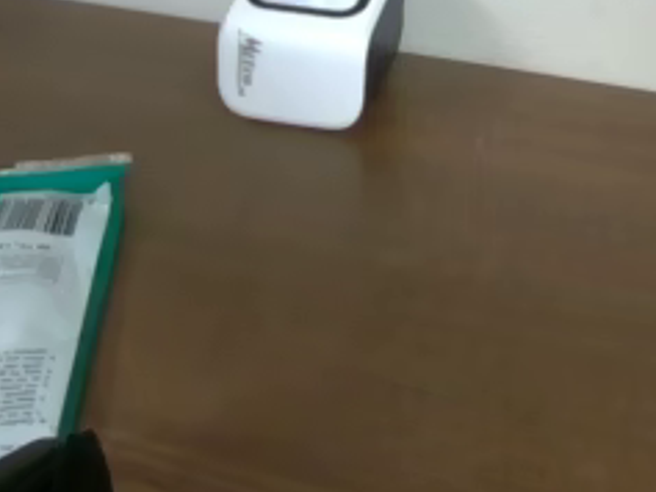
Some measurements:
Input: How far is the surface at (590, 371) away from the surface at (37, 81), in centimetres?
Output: 41.9 cm.
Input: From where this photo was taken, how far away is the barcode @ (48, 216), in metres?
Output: 0.441 m.
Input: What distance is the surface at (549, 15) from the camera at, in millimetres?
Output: 599 mm.
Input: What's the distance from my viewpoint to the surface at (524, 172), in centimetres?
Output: 50.3 cm.
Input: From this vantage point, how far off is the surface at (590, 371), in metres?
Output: 0.363 m.
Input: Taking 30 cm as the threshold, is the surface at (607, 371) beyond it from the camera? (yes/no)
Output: Yes.
